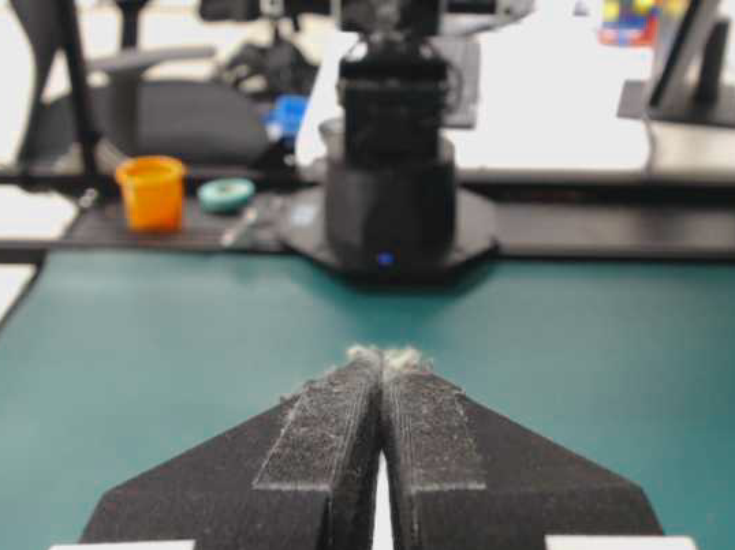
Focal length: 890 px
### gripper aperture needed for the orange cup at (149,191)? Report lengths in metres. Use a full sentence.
Width-wise, the orange cup at (149,191) comes in at 0.061 metres.

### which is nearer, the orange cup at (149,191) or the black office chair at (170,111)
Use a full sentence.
Of the orange cup at (149,191) and the black office chair at (170,111), the one in front from the camera's view is the orange cup.

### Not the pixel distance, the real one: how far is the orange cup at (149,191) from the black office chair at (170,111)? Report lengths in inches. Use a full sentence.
The black office chair at (170,111) lies at a distance from the orange cup at (149,191) of about 45.9 inches.

